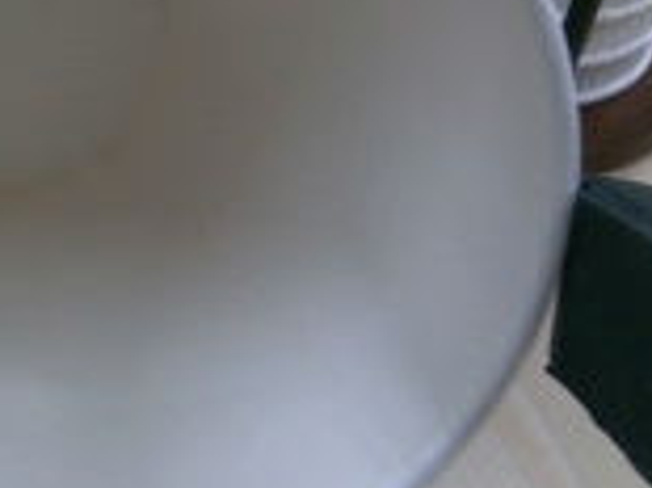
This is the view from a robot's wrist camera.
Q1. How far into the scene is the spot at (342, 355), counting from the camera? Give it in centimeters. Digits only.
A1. 11.1

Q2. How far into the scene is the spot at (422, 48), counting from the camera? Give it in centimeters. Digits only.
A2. 9.6

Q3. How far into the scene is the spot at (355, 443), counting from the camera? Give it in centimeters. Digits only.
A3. 10.7

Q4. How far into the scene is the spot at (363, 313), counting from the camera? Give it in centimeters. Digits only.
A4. 11.1

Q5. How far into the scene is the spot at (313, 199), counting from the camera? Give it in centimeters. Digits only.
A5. 11.6

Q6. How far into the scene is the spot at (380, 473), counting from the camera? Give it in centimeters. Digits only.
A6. 10.5

